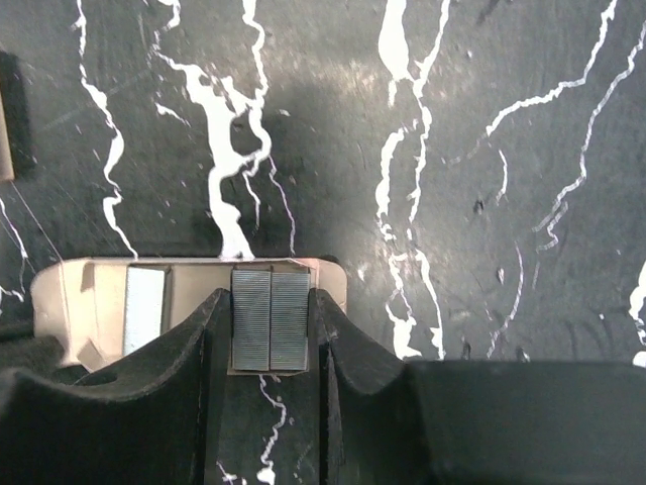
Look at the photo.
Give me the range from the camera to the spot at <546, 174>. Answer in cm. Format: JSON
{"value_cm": 14.8}
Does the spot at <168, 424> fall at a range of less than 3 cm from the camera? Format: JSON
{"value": false}
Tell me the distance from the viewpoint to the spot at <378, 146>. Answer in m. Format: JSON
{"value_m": 0.141}
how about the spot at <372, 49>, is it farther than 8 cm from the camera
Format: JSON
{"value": true}
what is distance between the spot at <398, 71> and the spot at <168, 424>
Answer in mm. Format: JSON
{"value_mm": 117}
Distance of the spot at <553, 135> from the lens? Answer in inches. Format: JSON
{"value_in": 5.7}
